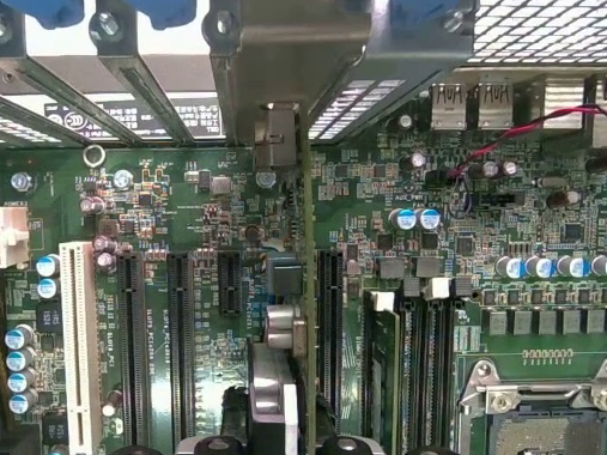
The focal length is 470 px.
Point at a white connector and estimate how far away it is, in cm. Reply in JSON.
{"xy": [77, 270], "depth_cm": 18.1}
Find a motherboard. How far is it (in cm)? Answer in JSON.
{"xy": [474, 291], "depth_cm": 19.7}
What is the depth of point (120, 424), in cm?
19.9
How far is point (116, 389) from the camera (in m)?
0.20
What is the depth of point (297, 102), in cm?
12.4
